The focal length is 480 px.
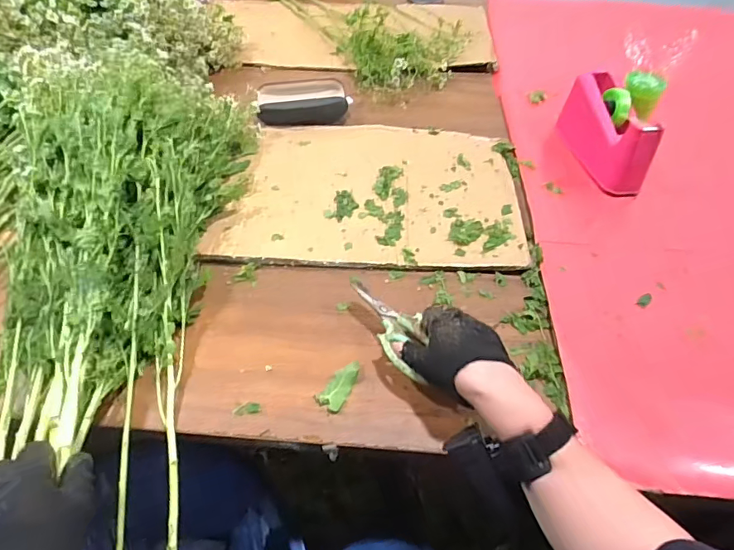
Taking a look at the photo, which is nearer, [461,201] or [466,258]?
[466,258]

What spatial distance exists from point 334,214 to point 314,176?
0.102 meters

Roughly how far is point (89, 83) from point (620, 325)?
80.9 centimetres

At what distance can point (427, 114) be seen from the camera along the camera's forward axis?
0.933m

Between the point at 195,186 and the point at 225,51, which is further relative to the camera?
the point at 225,51

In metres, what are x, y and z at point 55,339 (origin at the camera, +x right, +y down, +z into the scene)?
(-0.336, 0.069, 0.521)

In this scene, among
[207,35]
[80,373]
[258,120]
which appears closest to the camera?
[80,373]

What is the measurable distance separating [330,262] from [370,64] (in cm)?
52.2

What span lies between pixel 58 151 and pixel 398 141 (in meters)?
0.513

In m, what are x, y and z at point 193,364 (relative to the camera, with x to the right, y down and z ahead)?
(-0.204, 0.106, 0.568)

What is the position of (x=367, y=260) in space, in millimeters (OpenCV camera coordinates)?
(1, -20, 661)

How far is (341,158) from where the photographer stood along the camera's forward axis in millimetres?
814

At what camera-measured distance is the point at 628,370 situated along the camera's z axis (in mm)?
568

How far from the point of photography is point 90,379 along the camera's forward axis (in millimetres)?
520

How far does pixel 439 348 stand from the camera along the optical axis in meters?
0.466

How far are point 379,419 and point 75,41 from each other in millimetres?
855

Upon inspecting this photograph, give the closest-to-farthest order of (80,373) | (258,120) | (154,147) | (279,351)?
(80,373), (279,351), (154,147), (258,120)

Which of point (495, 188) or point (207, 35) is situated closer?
point (495, 188)

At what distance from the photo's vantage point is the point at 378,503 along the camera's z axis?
1083 mm

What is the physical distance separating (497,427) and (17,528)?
37.0 centimetres

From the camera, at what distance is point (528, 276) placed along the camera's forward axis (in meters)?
0.654

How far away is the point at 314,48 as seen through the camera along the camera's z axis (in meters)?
1.087

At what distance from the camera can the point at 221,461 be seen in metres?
1.046
